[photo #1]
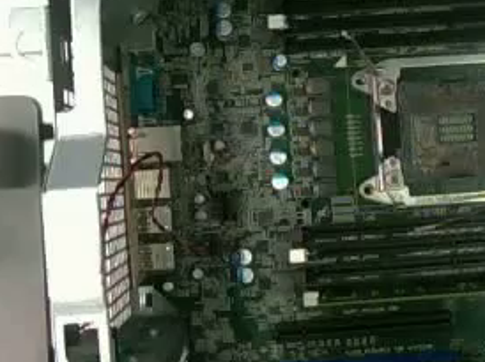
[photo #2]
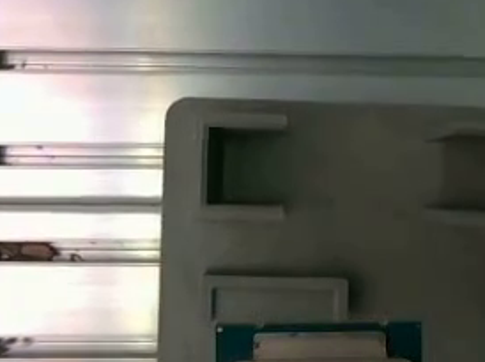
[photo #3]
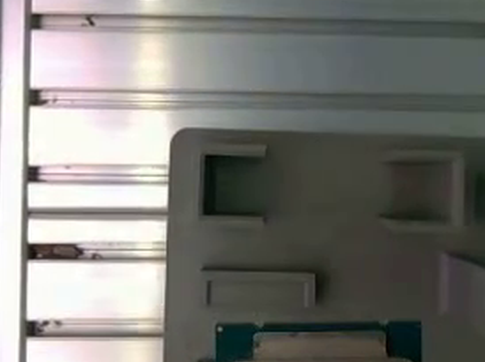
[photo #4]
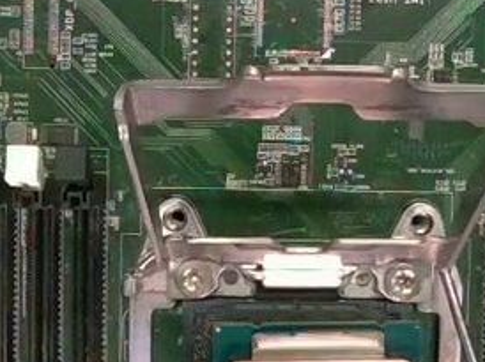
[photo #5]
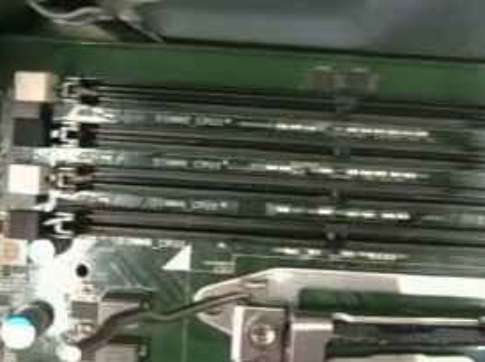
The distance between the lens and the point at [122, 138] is one hundred seventy-one millimetres.
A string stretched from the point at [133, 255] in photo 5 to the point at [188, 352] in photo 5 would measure twenty-eight millimetres.
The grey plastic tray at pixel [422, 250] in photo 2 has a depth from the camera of two hundred eighty-nine millimetres.
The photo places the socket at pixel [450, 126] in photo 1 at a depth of three hundred fifty-four millimetres.
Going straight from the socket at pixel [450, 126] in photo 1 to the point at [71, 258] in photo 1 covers two hundred twenty millimetres.
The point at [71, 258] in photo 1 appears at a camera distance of two hundred nine millimetres.
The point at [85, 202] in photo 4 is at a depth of one hundred fifty-eight millimetres.
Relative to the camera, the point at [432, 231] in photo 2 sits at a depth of two hundred eighty-nine millimetres.
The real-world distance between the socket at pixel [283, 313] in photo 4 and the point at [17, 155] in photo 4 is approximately sixty-six millimetres.
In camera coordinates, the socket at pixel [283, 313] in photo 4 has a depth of one hundred fifty-seven millimetres.
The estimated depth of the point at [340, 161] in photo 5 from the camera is one hundred seventy-one millimetres.
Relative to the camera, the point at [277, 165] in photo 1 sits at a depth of three hundred fifty-eight millimetres.
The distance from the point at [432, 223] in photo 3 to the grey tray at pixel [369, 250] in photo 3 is forty-seven millimetres.
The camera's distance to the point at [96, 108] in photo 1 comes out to two hundred twenty-four millimetres.
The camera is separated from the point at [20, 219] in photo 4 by one hundred sixty millimetres.
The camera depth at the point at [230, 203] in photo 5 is one hundred seventy-three millimetres.
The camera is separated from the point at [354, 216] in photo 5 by one hundred seventy-two millimetres.
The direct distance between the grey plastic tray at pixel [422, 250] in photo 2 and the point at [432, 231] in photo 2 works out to nine millimetres.
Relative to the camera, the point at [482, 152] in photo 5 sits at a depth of one hundred seventy millimetres.
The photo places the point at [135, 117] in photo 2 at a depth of two hundred ninety-four millimetres.
